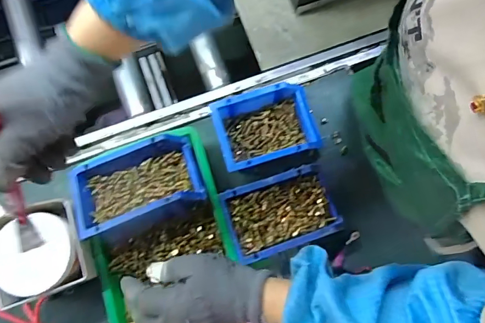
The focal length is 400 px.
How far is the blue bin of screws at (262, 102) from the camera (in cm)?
61.3
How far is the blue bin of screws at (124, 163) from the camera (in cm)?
53.6
